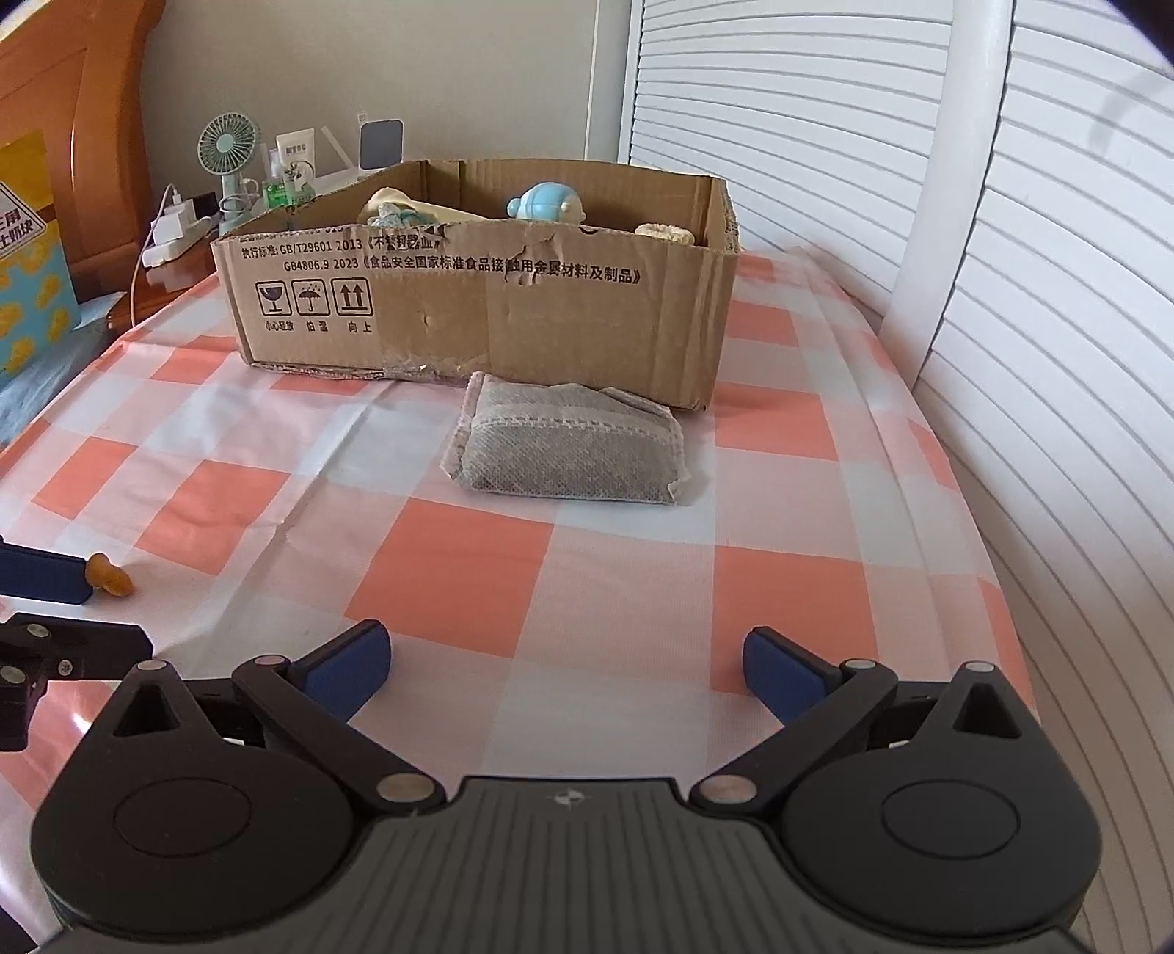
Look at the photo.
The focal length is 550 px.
- If both were identical tools, which would look larger to this wrist camera, the grey pouch or the blue round toy? Answer in JSON.
- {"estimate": "the grey pouch"}
- Which wording, farther from or closer to, turns 'the blue round toy is ___ the lens than the grey pouch' into a correct statement? Answer in JSON.
- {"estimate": "farther from"}
